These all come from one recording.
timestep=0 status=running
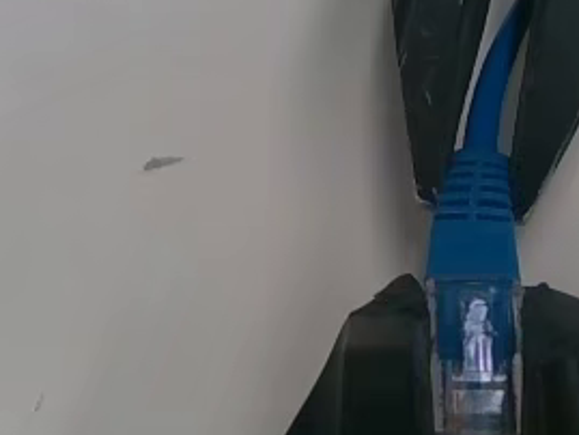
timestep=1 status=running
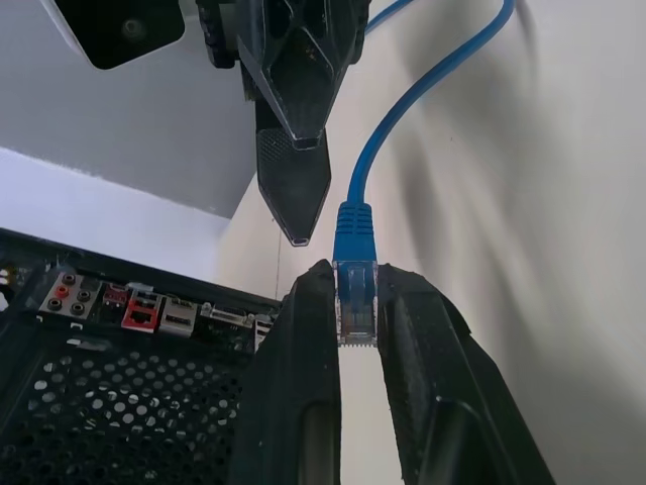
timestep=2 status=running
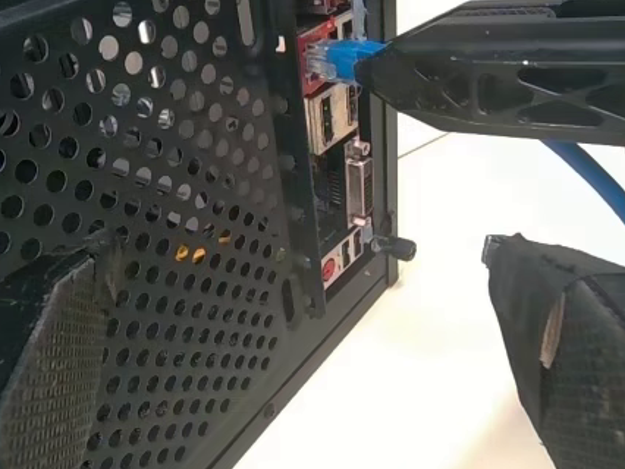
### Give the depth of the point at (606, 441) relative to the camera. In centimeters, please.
I'd say 7.2 cm.

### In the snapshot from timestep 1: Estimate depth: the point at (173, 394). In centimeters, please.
Depth: 21.5 cm.

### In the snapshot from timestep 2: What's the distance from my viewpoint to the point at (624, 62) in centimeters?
Looks like 10.8 cm.

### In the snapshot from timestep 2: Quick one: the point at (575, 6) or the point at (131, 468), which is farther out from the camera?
My answer is the point at (131, 468).

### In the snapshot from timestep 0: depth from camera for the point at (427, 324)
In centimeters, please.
The depth is 8.6 cm.

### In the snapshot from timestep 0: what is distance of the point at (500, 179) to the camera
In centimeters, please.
The depth is 10.4 cm.

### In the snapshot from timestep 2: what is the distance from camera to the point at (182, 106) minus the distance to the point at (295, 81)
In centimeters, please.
Close to -2.9 cm.

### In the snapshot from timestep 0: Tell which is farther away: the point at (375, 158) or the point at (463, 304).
The point at (375, 158), it's more distant.

